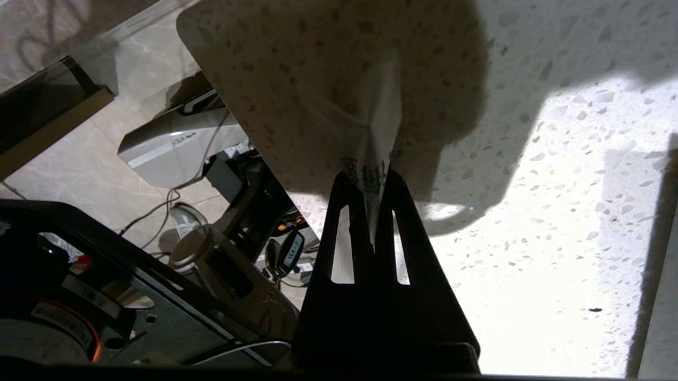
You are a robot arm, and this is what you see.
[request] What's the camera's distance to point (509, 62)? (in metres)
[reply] 0.104
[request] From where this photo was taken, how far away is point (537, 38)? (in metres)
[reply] 0.099
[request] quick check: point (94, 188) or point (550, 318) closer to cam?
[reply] point (550, 318)
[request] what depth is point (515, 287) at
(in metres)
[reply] 0.169
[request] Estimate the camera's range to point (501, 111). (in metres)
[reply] 0.114
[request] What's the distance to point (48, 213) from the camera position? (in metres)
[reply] 0.194
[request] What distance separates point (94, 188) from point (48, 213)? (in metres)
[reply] 1.379
